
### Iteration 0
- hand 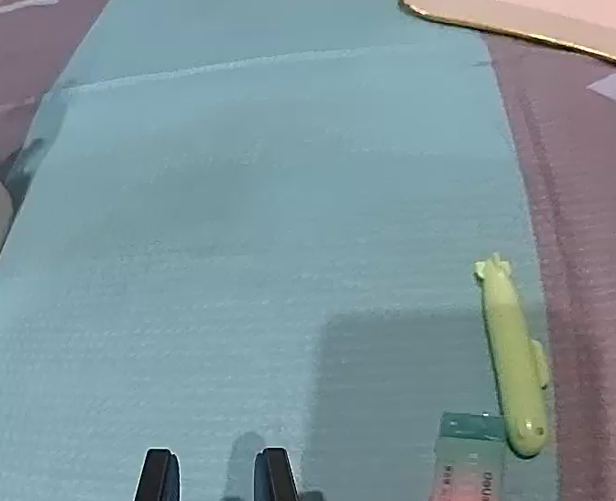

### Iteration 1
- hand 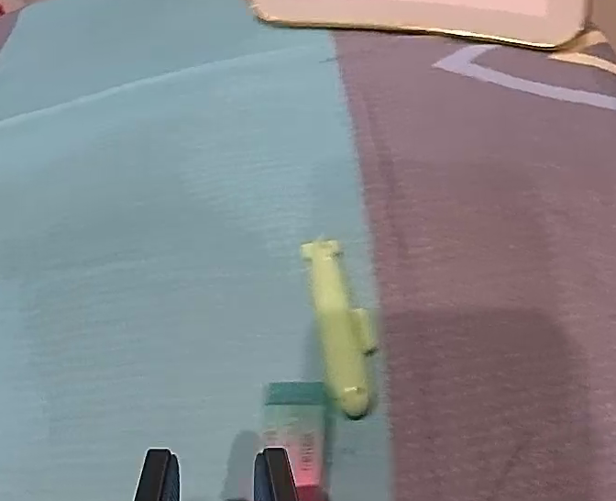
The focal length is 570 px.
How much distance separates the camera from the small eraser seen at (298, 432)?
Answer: 6.4 inches
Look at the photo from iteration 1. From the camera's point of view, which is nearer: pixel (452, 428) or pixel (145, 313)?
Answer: pixel (452, 428)
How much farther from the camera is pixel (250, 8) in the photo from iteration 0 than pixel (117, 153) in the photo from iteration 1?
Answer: 2.4 inches
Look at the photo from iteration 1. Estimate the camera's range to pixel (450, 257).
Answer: 8.1 inches
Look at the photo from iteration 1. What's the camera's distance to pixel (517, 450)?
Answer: 6.3 inches
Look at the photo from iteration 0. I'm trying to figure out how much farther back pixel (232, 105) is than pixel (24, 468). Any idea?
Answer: 4.0 inches
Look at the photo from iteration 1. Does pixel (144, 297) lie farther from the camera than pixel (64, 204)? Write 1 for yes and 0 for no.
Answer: 0
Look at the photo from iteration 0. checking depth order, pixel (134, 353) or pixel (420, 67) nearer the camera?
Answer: pixel (134, 353)
